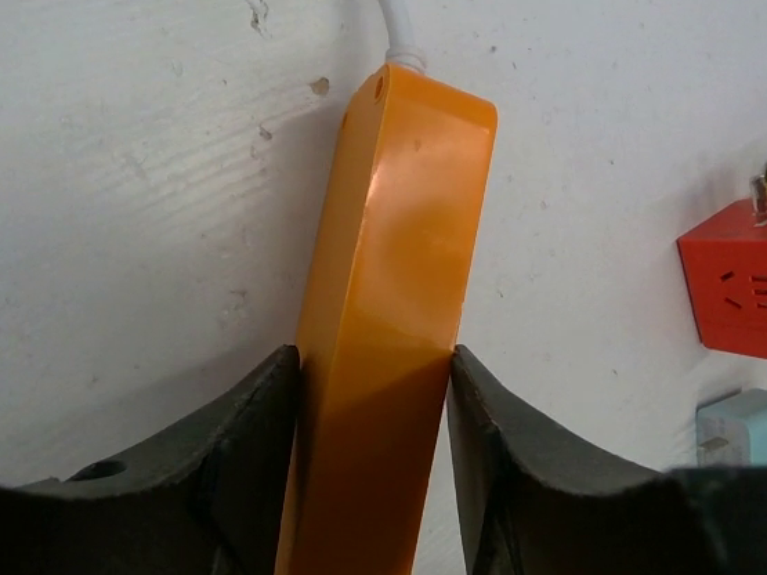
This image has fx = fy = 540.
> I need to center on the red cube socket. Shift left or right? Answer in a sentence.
In the photo, the red cube socket is found to the right of the gripper.
